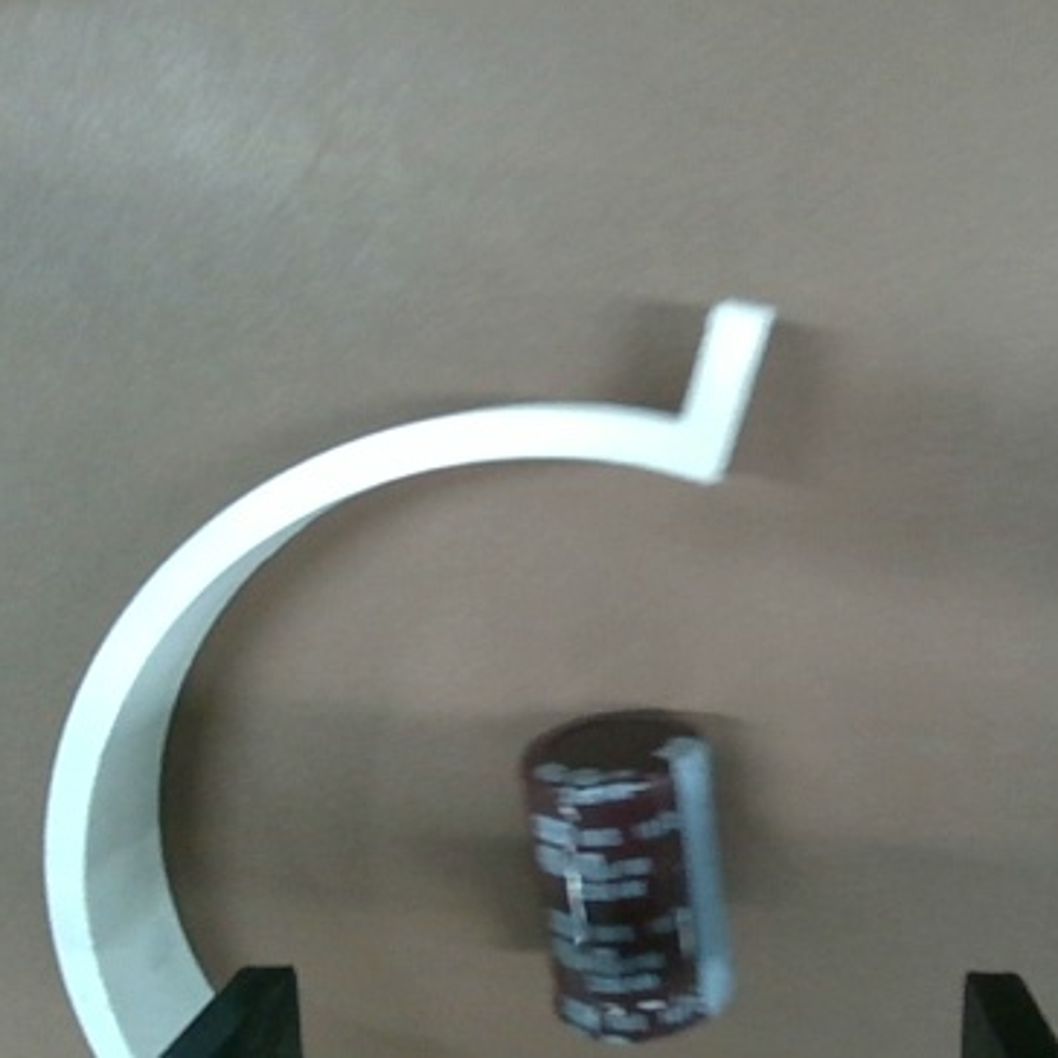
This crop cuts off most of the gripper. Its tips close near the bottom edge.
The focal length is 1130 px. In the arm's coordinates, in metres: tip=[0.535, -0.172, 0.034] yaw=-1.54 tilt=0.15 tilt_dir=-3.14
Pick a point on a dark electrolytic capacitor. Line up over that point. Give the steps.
Dark electrolytic capacitor: pixel (617, 783)
Where the gripper would land: (635, 984)
Gap right in the picture ≈ -0.001 m
Gap up in the picture ≈ 0.034 m
Picture right, in the arm's axes = (cos(yaw), sin(yaw)) = (cos(-1.54), sin(-1.54)) = (0.031, -1.000)
Picture up, in the arm's axes = (-sin(yaw), cos(yaw)) = (1.000, 0.031)
Move = gap right × picture right + gap up × picture up = -0.001 × (0.031, -1.000) + 0.034 × (1.000, 0.031) = (0.034, 0.002) m
Goal = tip + move = (0.535, -0.172) + (0.034, 0.002) = (0.569, -0.170) m
Length of the move = √(0.034² + 0.002²) = 0.034 m
Lined up already (within 0.02 m)? 0.034 ≥ 0.02, so no
